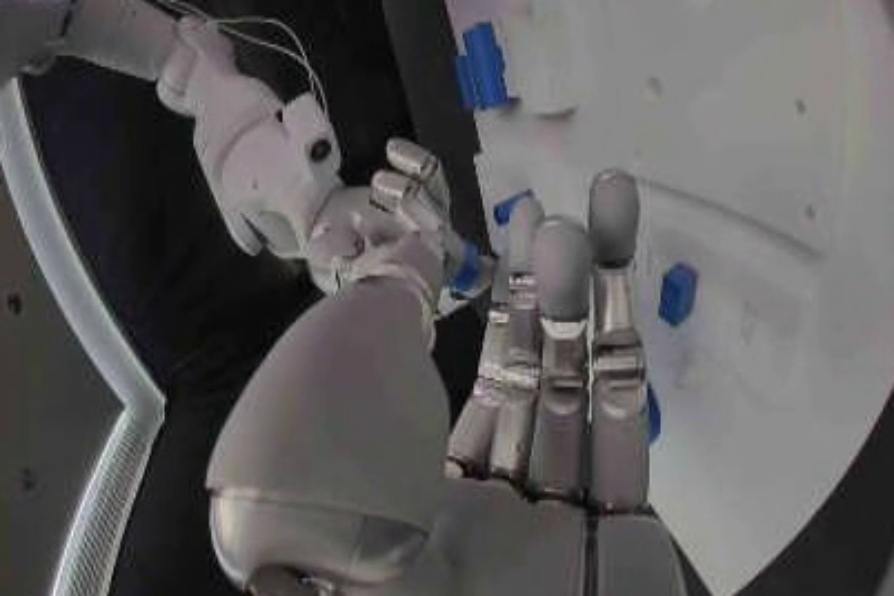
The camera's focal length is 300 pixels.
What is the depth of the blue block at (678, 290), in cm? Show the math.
Real span ≈ 2.6 cm
Edges: (673, 325), (682, 264)
Apparent span = √((682 - 673)² + (325 - 264)²) = 62 px
Depth = focal length × real span / apparent span = 300 × 2.6 / 62 = 12.6 cm
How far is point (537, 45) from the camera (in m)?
0.159
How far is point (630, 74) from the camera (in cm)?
11.7
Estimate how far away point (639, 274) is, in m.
0.164
